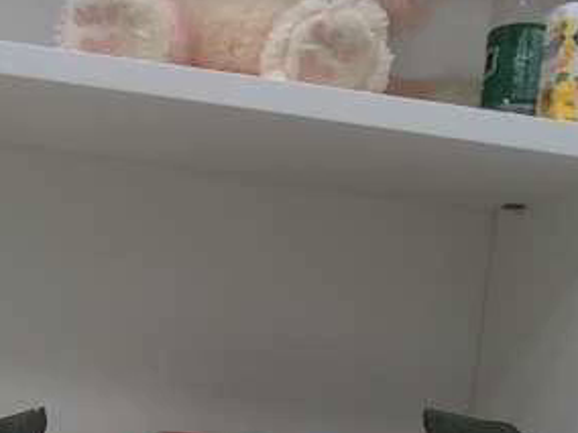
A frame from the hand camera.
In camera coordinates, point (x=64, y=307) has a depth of 0.632 meters.
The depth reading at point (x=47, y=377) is 0.625 meters.
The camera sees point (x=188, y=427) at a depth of 0.633 meters.
